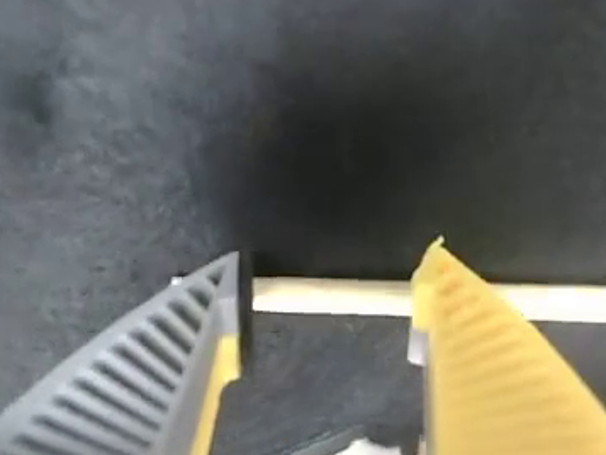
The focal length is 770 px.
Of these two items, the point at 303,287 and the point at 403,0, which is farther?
the point at 303,287

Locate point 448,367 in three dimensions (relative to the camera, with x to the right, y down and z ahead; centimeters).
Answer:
(1.9, 1.8, 10.3)

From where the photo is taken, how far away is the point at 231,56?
0.349ft

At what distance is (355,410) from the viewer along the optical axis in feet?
0.511

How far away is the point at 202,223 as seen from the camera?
0.406 feet

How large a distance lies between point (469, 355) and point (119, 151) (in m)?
0.058

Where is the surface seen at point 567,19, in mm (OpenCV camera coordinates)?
(37, -29, 106)

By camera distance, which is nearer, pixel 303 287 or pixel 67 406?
pixel 67 406

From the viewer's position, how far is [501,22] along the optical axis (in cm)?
10.6

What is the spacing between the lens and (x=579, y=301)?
0.457ft

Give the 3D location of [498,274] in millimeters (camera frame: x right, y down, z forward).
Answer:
(34, 8, 135)

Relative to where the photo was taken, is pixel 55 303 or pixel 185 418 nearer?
pixel 185 418

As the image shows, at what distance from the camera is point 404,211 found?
0.125 metres

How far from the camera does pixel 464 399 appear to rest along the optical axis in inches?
3.84

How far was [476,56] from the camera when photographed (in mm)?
109

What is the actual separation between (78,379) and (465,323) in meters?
0.053

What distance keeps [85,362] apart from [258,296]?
0.039m

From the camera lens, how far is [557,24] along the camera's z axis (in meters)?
0.107

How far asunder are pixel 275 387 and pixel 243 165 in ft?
0.169

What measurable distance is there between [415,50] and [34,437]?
0.070 m
